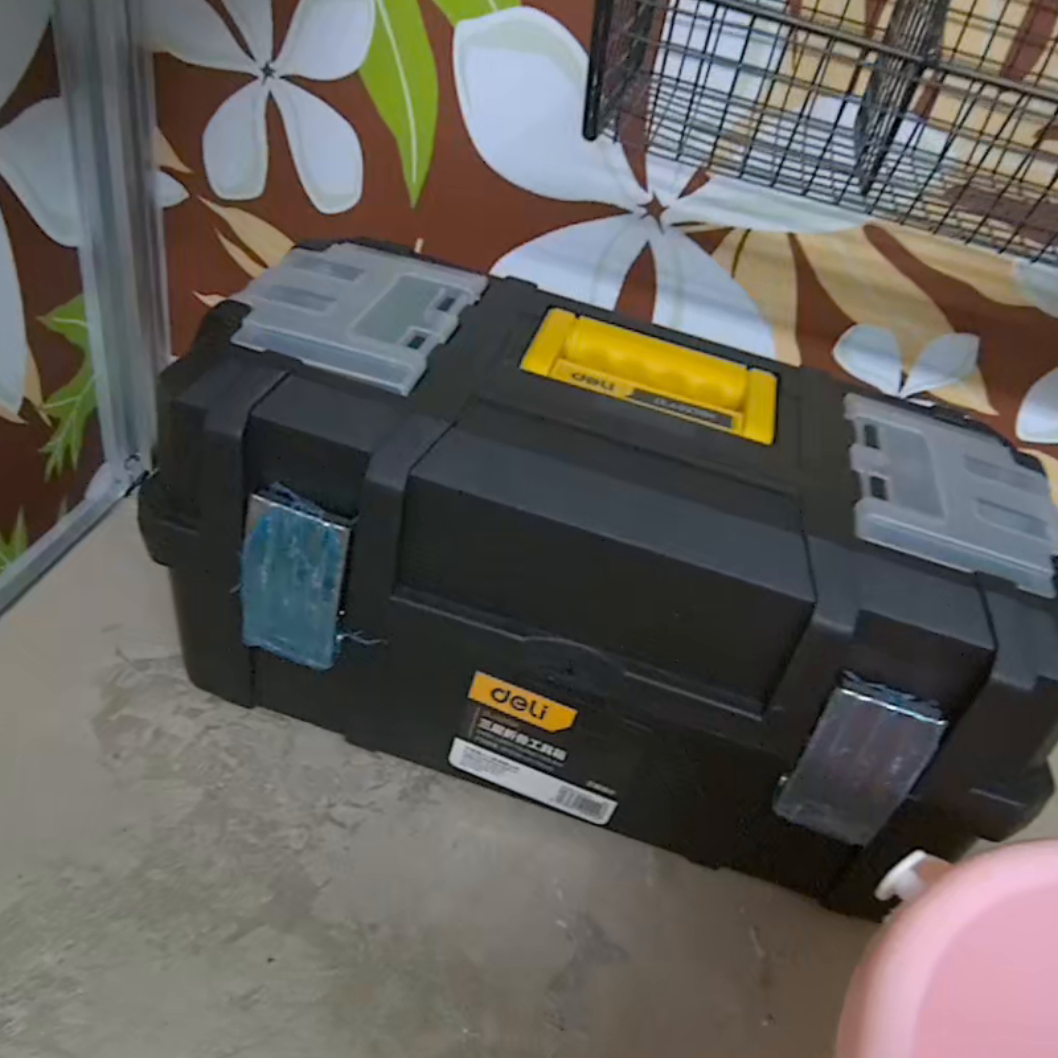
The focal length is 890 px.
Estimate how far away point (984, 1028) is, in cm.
24.8
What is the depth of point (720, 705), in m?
0.373
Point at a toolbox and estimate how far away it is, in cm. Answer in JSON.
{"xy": [661, 583], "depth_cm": 35.4}
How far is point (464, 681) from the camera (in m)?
0.410
